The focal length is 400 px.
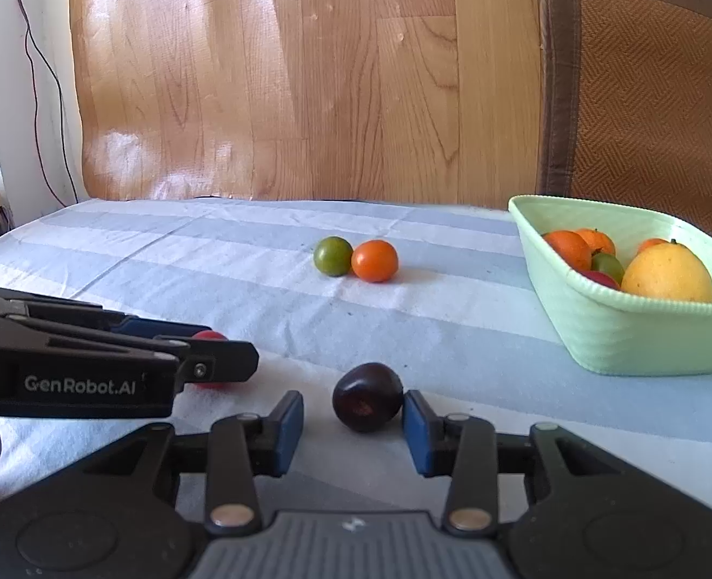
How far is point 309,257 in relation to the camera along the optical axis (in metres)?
0.320

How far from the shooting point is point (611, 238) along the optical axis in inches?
11.07

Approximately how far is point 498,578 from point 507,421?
5.09 inches

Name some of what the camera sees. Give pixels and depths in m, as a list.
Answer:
- wooden wall panel (279, 76): 0.450 m
- dark plum (366, 396): 0.139 m
- pale green basket (630, 331): 0.152 m

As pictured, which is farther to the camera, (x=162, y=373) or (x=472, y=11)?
(x=472, y=11)

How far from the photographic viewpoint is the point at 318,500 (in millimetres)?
132

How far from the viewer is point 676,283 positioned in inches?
6.46

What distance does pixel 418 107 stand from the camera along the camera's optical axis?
1.374ft

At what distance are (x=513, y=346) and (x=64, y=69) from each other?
88.8 centimetres

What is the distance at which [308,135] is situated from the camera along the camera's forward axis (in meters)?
0.473

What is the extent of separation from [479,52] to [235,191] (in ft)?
1.187

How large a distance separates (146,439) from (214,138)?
1.757 feet

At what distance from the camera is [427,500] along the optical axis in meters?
0.130

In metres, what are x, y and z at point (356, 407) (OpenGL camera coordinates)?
(0.000, -0.042, -0.142)

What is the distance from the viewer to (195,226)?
41.1cm

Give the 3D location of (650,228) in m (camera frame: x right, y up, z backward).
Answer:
(0.249, 0.054, -0.273)

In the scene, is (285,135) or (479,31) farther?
(285,135)

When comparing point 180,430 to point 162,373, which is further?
point 180,430
